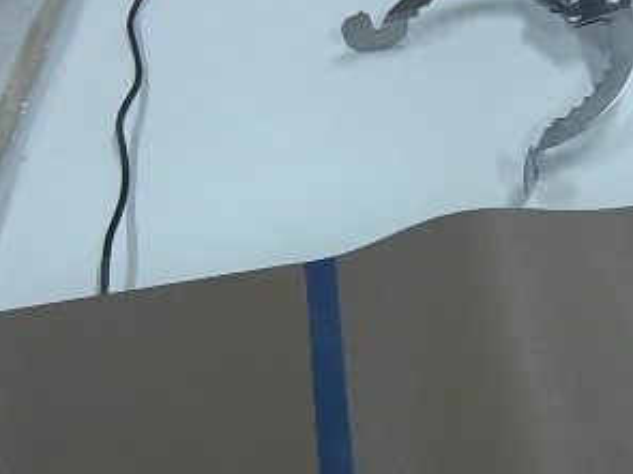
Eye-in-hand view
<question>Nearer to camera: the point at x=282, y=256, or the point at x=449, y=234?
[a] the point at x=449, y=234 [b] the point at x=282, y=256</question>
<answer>a</answer>
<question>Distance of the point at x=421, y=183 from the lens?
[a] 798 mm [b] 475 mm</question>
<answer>b</answer>
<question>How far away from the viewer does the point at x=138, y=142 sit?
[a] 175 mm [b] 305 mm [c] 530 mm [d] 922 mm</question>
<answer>c</answer>
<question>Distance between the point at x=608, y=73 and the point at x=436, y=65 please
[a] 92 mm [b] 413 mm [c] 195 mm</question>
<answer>a</answer>
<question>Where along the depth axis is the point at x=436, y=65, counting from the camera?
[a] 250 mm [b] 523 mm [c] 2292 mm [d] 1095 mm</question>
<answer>b</answer>
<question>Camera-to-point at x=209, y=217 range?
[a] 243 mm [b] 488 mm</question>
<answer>b</answer>
